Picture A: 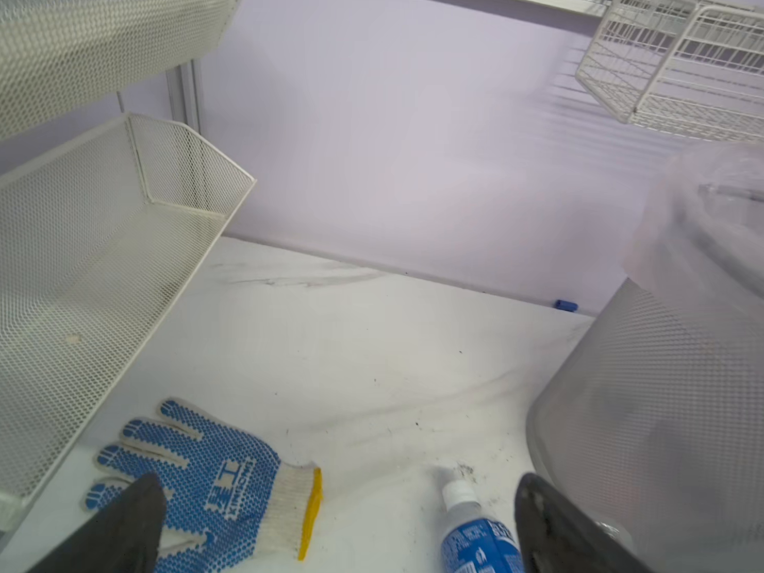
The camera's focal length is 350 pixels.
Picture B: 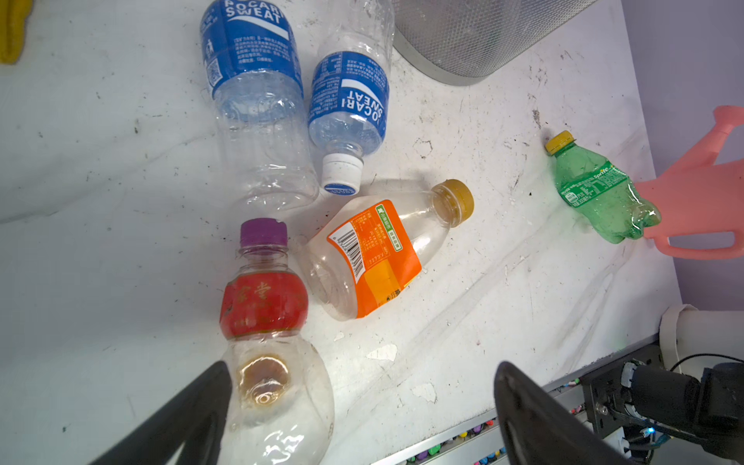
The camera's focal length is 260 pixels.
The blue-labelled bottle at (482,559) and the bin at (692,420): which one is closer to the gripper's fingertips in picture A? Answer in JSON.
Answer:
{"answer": "blue-labelled bottle"}
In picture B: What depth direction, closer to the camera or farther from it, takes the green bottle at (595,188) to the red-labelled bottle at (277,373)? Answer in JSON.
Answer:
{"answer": "closer"}
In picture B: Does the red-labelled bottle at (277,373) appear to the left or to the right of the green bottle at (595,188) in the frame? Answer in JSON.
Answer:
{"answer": "left"}
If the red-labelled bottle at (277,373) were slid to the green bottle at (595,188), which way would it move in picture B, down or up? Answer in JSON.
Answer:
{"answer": "up"}
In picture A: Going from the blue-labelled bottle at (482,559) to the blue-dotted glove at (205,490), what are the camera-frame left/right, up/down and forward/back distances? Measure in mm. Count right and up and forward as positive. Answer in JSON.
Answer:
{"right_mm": -244, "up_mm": 22, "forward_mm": 57}
